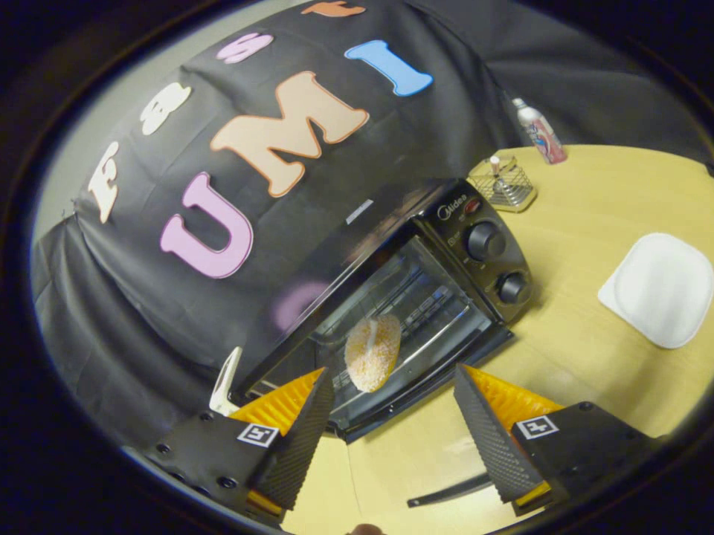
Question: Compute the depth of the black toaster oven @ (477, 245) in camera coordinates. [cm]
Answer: 17.4 centimetres, roughly.

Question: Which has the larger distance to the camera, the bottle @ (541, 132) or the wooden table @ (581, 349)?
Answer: That would be the bottle.

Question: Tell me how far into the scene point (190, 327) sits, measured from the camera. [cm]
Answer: It's about 72.1 centimetres away.

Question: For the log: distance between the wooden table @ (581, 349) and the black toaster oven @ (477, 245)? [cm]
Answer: Close to 16.8 centimetres.

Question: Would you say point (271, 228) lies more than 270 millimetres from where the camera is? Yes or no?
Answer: Yes

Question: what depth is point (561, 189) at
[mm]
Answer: I'd estimate 313 millimetres.

